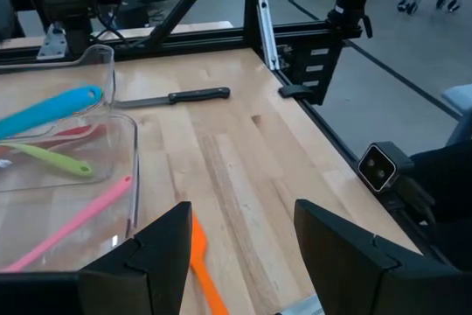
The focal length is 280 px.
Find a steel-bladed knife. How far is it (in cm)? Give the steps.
Location: (197, 95)
Edge pixels: (113, 105), (230, 92)
Apparent span = √((230 − 113)² + (105 − 92)²) = 118 px
True span ≈ 20.1 cm
Depth = focal length × true span ÷ apparent span = 280 × 20.1 ÷ 118 = 47.7 cm
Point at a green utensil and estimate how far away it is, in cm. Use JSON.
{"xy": [64, 162], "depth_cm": 36.0}
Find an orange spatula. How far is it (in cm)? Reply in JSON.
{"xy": [211, 293], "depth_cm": 26.0}
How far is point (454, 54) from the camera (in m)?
2.680
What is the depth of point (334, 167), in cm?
38.1
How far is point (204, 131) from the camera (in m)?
0.433
